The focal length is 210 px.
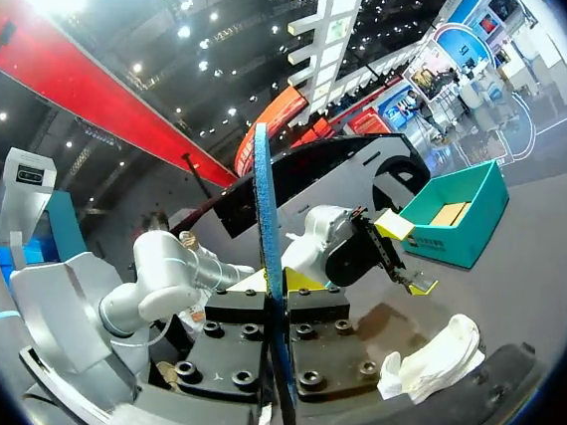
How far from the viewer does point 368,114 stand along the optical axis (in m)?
6.01

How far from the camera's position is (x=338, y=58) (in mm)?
5870

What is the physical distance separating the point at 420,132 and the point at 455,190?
6039 millimetres

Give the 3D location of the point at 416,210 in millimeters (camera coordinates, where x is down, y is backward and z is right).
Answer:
(4, -725, 529)

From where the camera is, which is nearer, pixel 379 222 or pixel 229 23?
pixel 379 222

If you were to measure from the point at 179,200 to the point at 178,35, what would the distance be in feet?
16.62

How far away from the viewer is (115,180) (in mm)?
5465

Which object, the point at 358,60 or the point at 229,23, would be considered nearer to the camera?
the point at 229,23

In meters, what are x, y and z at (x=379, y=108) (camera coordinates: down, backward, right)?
(-3.381, -5.942, 3.263)

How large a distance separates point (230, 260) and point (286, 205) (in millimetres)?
1044

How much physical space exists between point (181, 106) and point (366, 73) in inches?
265.45

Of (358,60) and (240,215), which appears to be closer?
(240,215)

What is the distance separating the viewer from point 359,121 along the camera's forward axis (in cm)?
610.6

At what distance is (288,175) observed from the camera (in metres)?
2.83

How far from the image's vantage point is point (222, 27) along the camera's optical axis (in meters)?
3.56

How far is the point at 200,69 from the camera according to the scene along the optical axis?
432.4 centimetres

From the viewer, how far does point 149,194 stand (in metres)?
6.25
